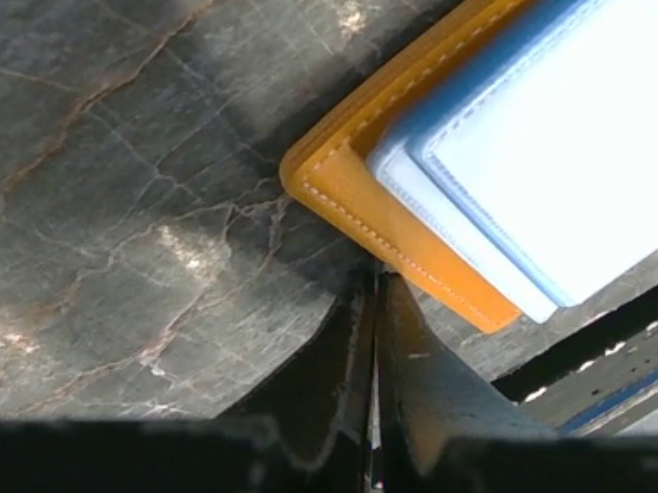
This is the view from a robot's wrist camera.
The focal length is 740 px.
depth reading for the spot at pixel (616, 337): 25.6 cm
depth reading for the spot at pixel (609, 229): 14.8 cm
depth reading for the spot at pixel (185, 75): 9.3 cm
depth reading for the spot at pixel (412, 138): 10.4 cm
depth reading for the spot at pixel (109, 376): 13.8 cm
